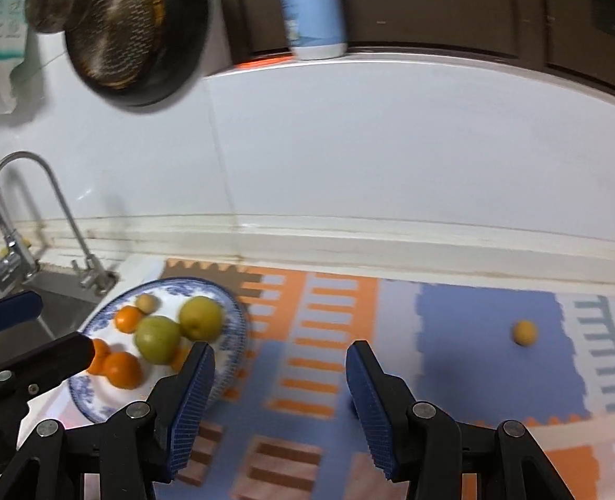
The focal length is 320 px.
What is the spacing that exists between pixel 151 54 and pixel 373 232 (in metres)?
0.33

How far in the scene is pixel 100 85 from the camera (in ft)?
0.99

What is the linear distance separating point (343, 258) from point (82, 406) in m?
0.35

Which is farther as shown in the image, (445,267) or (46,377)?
(445,267)

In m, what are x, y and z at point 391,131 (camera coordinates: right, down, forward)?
(0.091, -0.125, 0.319)

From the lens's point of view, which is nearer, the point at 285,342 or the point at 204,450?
the point at 204,450

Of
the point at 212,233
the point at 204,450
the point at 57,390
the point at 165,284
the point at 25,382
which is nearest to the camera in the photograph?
the point at 25,382

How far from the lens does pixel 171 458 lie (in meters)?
0.06

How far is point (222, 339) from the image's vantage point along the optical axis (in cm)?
31.8

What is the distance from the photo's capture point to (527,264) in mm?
348

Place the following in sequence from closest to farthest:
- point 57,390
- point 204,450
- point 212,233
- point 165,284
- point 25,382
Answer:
1. point 25,382
2. point 204,450
3. point 57,390
4. point 165,284
5. point 212,233

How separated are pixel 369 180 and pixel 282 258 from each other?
0.16 metres

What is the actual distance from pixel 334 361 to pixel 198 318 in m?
0.14

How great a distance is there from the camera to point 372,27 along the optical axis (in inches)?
12.19

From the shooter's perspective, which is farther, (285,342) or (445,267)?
(445,267)

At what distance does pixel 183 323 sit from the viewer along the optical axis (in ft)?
0.99

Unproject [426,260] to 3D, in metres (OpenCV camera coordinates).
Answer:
(0.148, 0.012, 0.384)

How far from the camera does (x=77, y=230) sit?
0.38 meters

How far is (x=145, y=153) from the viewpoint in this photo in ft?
1.29

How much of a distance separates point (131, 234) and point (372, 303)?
392 millimetres

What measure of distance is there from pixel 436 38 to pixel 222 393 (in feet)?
1.47

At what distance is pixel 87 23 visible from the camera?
242 millimetres

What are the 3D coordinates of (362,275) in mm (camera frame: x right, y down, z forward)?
(68, 31, 392)
